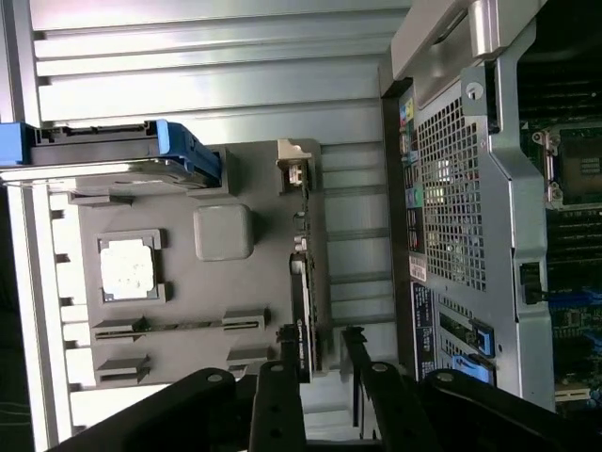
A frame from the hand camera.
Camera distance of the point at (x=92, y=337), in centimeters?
30.6

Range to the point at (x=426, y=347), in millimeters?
325

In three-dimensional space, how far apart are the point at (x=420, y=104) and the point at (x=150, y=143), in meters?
0.193

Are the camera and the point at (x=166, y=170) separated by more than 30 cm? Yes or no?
no

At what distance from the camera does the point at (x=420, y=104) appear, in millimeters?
271

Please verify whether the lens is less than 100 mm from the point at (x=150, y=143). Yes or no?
no

